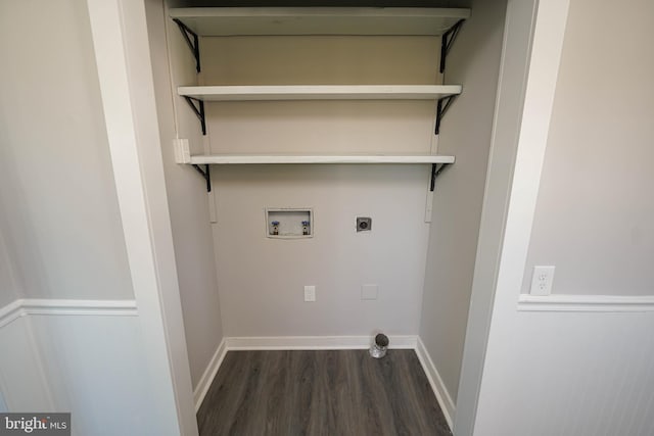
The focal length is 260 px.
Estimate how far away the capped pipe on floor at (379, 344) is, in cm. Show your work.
Edge pixels: (383, 333), (376, 358)
Actual size ≈ 18.7 cm
Size in pixels = √((383 − 376)² + (358 − 333)²) = 26 px
Depth = focal length × actual size ÷ size in pixels = 260 × 18.7 ÷ 26 = 187.0 cm
